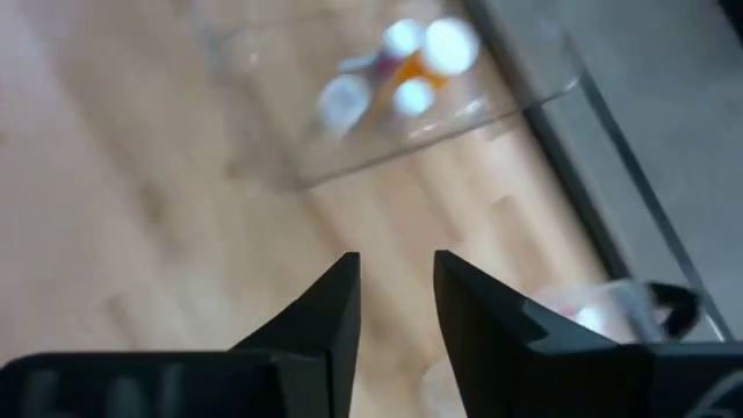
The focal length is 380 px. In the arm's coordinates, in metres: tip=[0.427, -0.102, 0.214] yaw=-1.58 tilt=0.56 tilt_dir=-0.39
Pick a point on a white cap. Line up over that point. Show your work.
White cap: at (413, 93)
Spot straight below the gripper: (323, 267)
Offset right in the picture ≈ 0.060 m
Offset up in the picture ≈ 0.133 m
Picture right, in the arm's axes = (cos(yaw), sin(yaw)) = (cos(-1.58), sin(-1.58)) = (-0.009, -1.000)
Picture up, in the arm's axes = (-sin(yaw), cos(yaw)) = (1.000, -0.009)
Move = offset right * picture right + offset up * picture up = 0.060 * (-0.009, -1.000) + 0.133 * (1.000, -0.009) = (0.132, -0.061) m
Target = tip + move = (0.427, -0.102) + (0.132, -0.061) = (0.559, -0.163) m
Distance to move = sqrt(0.132^2 + (-0.061)^2) = 0.145 m
Lined up to begin with (within 0.02 m)? 0.145 >= 0.02, so no
